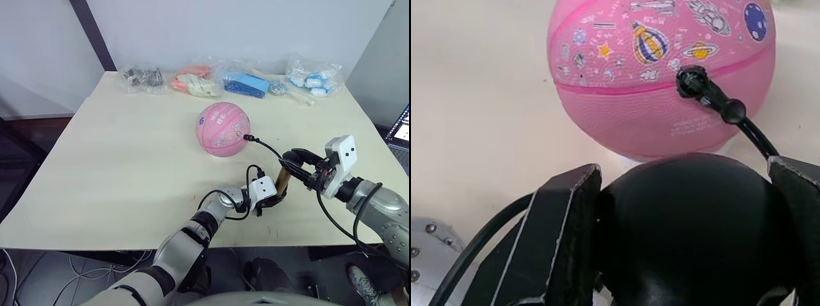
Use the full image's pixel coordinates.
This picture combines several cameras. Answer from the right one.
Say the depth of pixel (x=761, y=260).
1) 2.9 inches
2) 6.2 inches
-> 1)
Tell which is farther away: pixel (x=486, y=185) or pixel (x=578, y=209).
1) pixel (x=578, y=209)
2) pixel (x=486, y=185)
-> 2)
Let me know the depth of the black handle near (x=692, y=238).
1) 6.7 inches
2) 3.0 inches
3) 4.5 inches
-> 2)
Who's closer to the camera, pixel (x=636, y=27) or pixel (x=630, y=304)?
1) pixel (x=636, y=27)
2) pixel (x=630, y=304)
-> 2)
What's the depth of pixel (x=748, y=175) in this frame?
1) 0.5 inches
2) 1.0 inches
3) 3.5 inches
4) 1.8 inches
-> 3)
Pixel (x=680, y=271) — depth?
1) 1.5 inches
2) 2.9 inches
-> 2)
